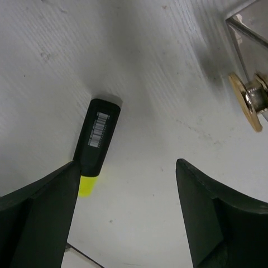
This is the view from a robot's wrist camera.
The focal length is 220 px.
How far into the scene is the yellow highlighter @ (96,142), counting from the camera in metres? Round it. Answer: About 0.18 m.
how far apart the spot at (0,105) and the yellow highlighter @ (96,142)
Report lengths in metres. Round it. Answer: Somewhere around 0.08 m.
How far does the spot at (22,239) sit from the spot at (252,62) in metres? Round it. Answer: About 0.14 m, straight-line.
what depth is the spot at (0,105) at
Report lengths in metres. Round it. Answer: Its depth is about 0.18 m.
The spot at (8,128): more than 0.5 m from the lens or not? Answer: Nope
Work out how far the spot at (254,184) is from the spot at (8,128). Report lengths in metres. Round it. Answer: Roughly 0.25 m in a straight line.
